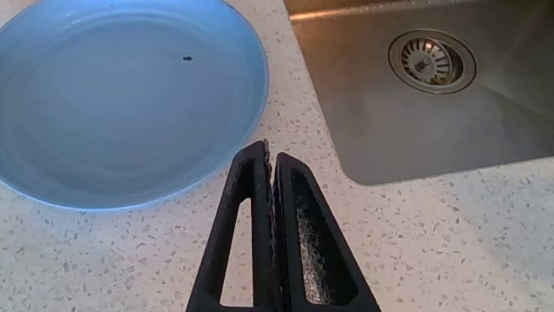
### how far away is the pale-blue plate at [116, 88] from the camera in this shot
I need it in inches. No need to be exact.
Around 14 in.

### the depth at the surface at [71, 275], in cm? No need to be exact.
I'd say 28 cm.

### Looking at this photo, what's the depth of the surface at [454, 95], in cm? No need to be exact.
It's 66 cm away.

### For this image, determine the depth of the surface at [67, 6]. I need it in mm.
It's 363 mm away.

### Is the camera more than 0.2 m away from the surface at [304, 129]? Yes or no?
Yes.

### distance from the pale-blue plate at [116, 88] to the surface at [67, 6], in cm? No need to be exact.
I get 8 cm.

